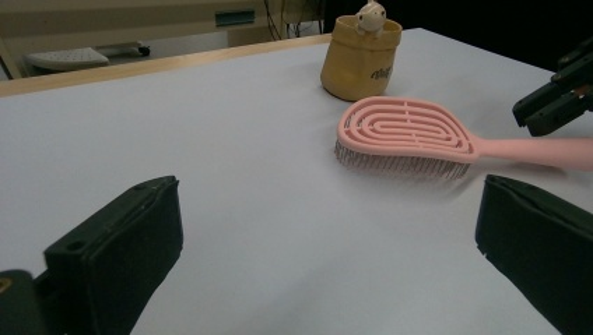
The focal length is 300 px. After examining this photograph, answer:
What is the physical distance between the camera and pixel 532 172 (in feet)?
0.902

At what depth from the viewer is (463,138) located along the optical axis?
0.828 feet

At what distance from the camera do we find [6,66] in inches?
40.96

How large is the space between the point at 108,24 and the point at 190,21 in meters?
0.334

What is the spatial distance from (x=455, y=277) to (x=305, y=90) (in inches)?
10.16

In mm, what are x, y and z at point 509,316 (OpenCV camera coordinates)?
(117, 82, 166)

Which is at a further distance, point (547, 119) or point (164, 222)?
point (547, 119)

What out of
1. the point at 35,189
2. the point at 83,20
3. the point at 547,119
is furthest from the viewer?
the point at 83,20

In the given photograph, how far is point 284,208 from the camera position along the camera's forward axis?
0.214 meters

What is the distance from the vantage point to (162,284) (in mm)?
162

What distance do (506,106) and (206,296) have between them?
411 millimetres

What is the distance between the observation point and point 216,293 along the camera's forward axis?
0.161m

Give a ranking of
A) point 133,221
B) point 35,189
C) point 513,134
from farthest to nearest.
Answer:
point 513,134 > point 35,189 > point 133,221

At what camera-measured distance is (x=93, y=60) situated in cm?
158.5

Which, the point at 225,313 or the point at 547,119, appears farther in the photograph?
the point at 547,119

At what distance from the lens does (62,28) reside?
3.600 ft

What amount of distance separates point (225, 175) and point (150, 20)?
4.328ft

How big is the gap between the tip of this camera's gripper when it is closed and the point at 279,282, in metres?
0.082

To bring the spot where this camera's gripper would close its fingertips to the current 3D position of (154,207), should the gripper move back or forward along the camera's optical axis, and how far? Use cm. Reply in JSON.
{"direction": "back", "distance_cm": 4.2}

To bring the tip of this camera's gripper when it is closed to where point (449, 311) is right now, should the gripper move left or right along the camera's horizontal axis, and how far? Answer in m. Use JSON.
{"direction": "right", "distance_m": 0.074}

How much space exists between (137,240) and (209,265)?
0.117 m

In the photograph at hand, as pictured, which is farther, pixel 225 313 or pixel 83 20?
pixel 83 20

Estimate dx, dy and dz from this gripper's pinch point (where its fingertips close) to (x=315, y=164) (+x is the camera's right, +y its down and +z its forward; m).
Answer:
(0.006, -0.011, 0.143)

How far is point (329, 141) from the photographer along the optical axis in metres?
0.284

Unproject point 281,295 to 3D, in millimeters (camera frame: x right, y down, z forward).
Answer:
(-8, 69, 164)

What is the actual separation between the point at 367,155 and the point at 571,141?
17.9 cm

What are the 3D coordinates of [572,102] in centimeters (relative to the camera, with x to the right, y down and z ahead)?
(22.7, -5.4, 24.8)
